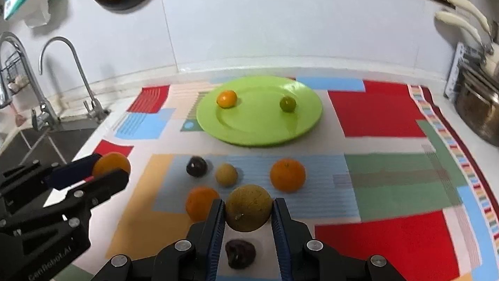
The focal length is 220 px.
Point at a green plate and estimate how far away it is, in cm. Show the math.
Location: (257, 121)
Edge pixels: (196, 112), (321, 109)
Apparent span = √((321 - 196)² + (112 - 109)²) = 125 px
Real span ≈ 21.6 cm
Distance = focal length × real span / apparent span = 220 × 21.6 / 125 = 38.0 cm
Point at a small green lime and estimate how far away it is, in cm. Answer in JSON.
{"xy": [286, 104], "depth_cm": 35.8}
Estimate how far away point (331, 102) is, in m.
0.392
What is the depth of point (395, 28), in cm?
34.3
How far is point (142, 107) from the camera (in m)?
0.443
